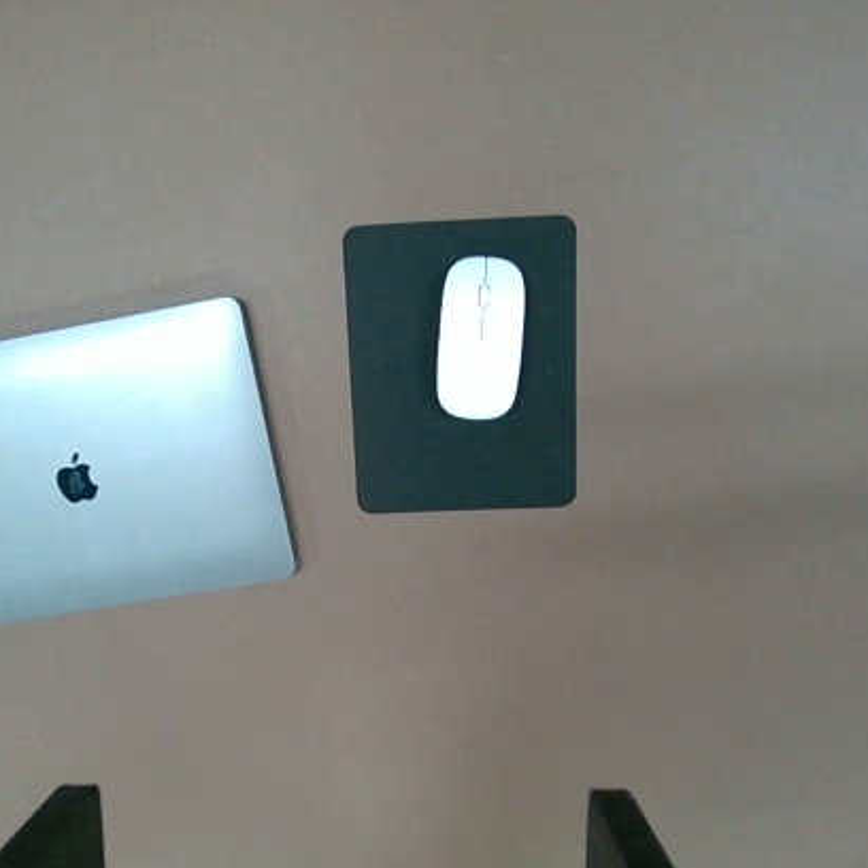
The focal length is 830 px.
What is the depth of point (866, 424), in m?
0.605
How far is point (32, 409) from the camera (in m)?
0.613
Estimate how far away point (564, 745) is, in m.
0.671
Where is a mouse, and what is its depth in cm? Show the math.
Pixel: (486, 288)
Endpoints: (475, 420), (486, 257)
Apparent size = sqrt((486 - 475)**2 + (420 - 257)**2) = 163 px
Physical size ~ 11.3 cm
Distance from the camera = focal length * physical size / apparent size = 830 * 11.3 / 163 = 57.5 cm
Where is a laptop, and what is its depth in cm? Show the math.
Pixel: (71, 469)
Endpoints: (44, 332), (98, 608)
Apparent size = sqrt((98 - 44)**2 + (608 - 332)**2) = 281 px
Physical size ~ 21.3 cm
Distance from the camera = focal length * physical size / apparent size = 830 * 21.3 / 281 = 62.9 cm
